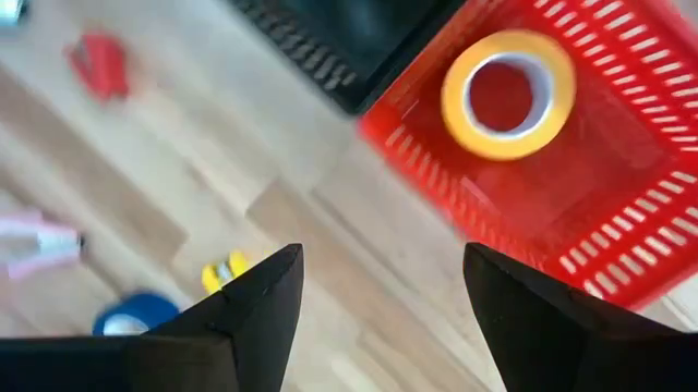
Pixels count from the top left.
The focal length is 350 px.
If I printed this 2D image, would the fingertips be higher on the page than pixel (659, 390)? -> yes
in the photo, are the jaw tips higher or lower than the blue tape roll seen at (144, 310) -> higher
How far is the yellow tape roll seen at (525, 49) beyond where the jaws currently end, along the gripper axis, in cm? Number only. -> 8.4
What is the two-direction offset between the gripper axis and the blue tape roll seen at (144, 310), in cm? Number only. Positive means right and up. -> -16.6, -11.5
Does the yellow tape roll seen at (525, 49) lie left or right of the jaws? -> right
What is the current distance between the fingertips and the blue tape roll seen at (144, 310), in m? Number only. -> 0.233
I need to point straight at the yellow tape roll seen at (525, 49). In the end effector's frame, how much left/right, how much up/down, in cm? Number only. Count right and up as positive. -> 7.0, 6.3
